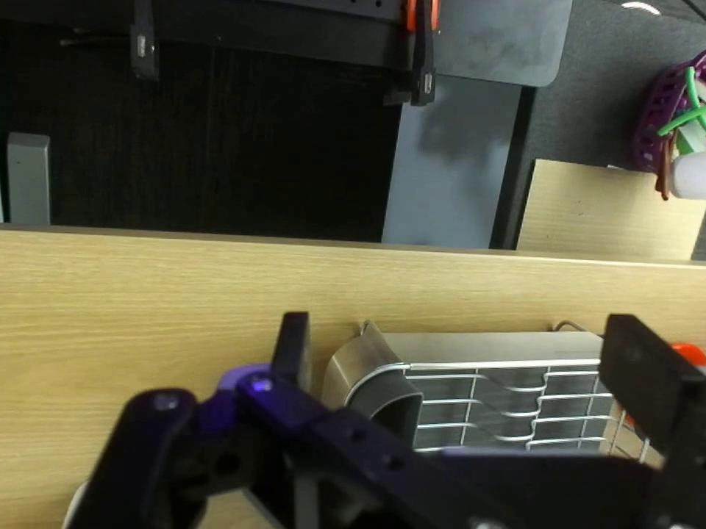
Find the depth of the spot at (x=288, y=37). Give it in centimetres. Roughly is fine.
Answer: 58 cm from the camera.
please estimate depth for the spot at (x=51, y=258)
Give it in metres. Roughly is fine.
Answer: 0.47 m.
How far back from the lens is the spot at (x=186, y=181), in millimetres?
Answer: Looks like 1287 mm.
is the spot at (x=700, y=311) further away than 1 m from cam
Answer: no
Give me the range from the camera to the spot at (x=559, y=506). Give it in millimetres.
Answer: The spot at (x=559, y=506) sits about 84 mm away.
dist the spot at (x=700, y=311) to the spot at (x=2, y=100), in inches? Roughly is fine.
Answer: My estimate is 52 in.
